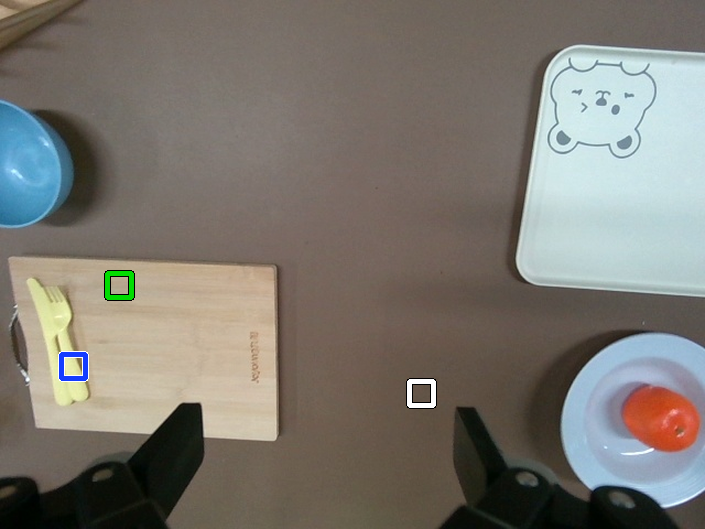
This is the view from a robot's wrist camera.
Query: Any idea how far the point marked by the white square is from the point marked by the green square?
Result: About 40.5 cm.
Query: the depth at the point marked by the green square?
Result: About 52.3 cm.
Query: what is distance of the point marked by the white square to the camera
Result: About 56.0 cm.
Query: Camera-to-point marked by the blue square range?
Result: About 54.3 cm.
